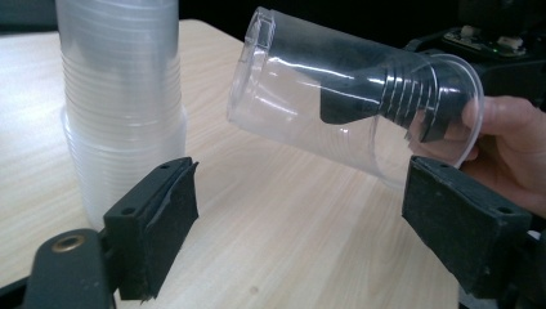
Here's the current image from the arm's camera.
Can you see the cup? (yes/no) Answer: Yes.
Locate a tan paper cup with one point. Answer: I don't see a tan paper cup.
The surface at (466, 76) from the surface at (515, 66), distance? Answer: 4.2 cm.
